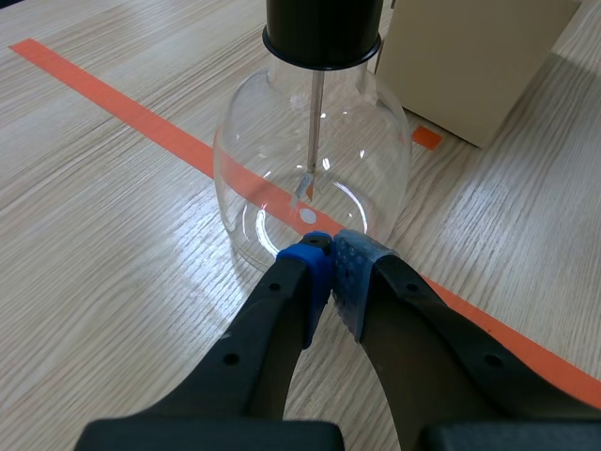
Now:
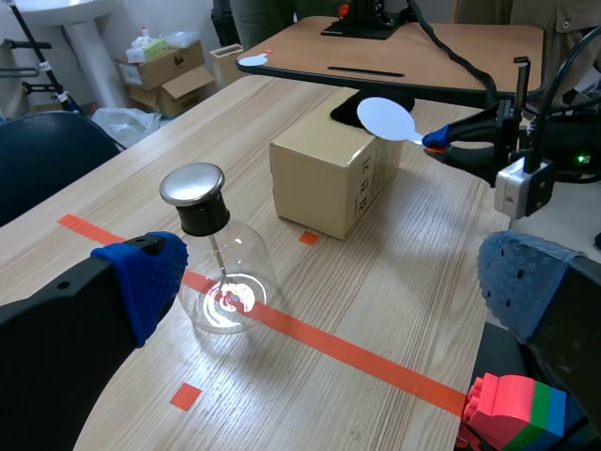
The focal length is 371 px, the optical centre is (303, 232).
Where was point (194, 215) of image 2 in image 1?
[317, 0]
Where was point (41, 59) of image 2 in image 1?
out of view
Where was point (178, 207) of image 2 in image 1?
out of view
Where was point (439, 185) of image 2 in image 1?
out of view
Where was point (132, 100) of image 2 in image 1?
out of view
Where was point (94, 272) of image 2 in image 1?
on the gripper
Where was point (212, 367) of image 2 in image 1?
hidden
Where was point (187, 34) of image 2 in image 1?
out of view
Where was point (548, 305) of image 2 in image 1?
on the gripper
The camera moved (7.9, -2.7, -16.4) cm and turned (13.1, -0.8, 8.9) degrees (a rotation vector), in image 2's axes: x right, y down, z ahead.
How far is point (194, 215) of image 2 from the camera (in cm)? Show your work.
Match in image 1: (317, 0)
Lens distortion: small
With the camera's turn undone = (317, 0) rotated by (-13.1, 0.8, -8.9) degrees = (294, 105)
Parallax in y = 105 - 215 = -110 px
Pixels from centre = 105 - 232 = -127 px
Depth = (focal length × move down - pixels from centre × move ahead) / parallax = (371 × (-2.7) - (-127) × (-16.4)) / (-110) = (-1001.7 - 2082.8) / (-110) = -3084.5 / (-110) = 28.0 cm
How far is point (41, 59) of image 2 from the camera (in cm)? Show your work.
Match in image 1: out of view, so can't triangulate
Depth ≈ 159.7 cm
